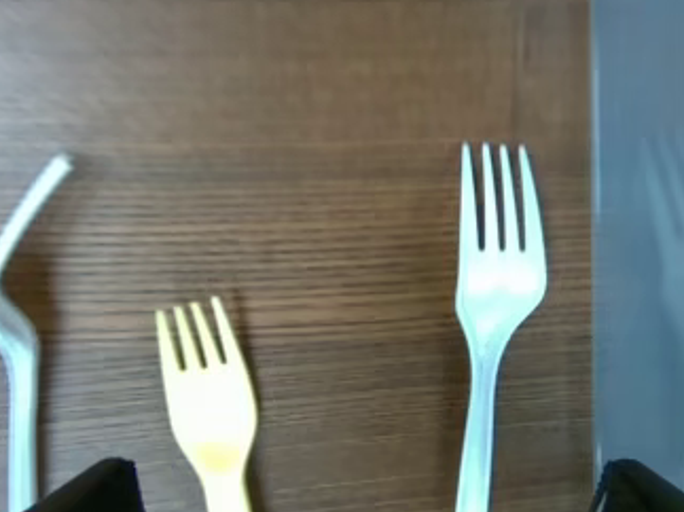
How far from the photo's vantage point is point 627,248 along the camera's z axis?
0.218 m

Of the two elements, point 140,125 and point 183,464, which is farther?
point 183,464

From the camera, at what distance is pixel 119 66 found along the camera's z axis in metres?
0.197

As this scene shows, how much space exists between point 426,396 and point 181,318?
82mm

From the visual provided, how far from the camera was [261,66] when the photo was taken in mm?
200

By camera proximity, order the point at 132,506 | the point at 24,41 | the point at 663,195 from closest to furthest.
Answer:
the point at 132,506
the point at 24,41
the point at 663,195

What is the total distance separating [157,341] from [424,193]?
9.3 cm

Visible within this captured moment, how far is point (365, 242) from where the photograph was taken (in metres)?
0.212

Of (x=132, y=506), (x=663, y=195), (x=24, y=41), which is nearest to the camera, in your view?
(x=132, y=506)

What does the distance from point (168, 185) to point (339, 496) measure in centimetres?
11.5

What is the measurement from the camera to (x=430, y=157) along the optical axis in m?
0.208

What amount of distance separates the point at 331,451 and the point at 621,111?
142 millimetres

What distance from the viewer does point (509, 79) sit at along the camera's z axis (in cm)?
20.5

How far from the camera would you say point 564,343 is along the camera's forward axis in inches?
8.80

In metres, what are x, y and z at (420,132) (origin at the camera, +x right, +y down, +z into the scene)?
(0.024, -0.037, 0.206)

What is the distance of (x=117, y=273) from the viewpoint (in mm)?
209

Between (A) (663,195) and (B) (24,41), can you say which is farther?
(A) (663,195)

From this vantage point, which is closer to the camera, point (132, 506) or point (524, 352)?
point (132, 506)

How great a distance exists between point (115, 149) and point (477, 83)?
0.108 meters

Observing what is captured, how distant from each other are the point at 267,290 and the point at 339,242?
2.7cm

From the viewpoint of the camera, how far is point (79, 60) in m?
0.196

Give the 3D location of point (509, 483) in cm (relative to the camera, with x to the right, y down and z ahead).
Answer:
(5.7, 7.8, 23.2)

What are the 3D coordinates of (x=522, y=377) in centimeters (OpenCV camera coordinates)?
(6.0, 4.0, 22.5)
